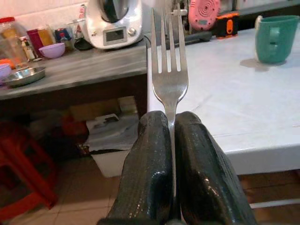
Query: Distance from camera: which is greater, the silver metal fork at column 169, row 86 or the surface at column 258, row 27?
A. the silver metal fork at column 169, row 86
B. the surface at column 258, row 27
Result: B. the surface at column 258, row 27
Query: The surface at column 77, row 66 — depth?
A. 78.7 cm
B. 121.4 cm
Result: A. 78.7 cm
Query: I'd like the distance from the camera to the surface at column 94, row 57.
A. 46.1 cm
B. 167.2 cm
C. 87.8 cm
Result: C. 87.8 cm
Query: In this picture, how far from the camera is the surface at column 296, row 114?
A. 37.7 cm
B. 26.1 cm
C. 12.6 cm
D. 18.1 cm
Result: B. 26.1 cm
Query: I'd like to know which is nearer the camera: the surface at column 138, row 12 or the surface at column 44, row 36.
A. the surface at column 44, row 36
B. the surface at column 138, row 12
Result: B. the surface at column 138, row 12
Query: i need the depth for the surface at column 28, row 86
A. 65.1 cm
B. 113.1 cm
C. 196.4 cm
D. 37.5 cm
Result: A. 65.1 cm
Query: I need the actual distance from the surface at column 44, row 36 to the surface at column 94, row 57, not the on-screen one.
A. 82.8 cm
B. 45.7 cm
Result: B. 45.7 cm
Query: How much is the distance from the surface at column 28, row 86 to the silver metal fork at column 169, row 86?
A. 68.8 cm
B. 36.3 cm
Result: A. 68.8 cm
